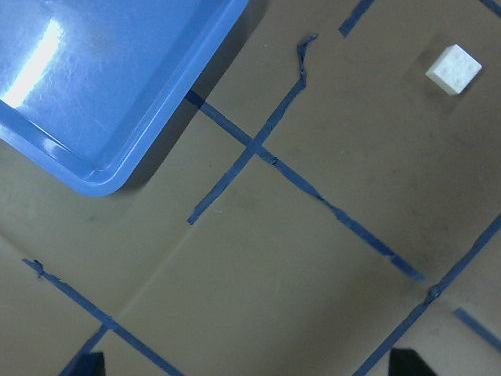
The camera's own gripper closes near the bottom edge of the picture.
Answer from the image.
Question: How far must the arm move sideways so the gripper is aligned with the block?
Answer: 21.0 cm to the right.

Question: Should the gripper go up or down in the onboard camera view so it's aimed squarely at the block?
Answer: Up.

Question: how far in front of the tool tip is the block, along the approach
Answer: 27.6 cm.

